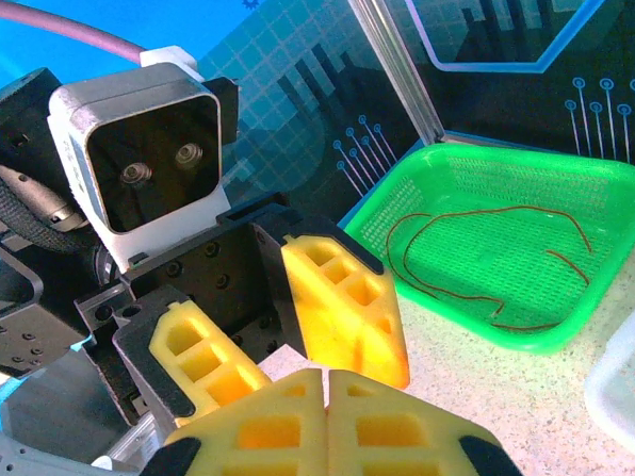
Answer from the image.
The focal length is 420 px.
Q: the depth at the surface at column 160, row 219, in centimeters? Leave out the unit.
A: 15.4
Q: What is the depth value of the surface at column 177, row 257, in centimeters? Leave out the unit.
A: 15.2
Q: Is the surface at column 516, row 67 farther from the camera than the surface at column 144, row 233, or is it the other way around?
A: surface at column 516, row 67
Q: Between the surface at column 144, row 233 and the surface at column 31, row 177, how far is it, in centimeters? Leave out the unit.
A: 6.6
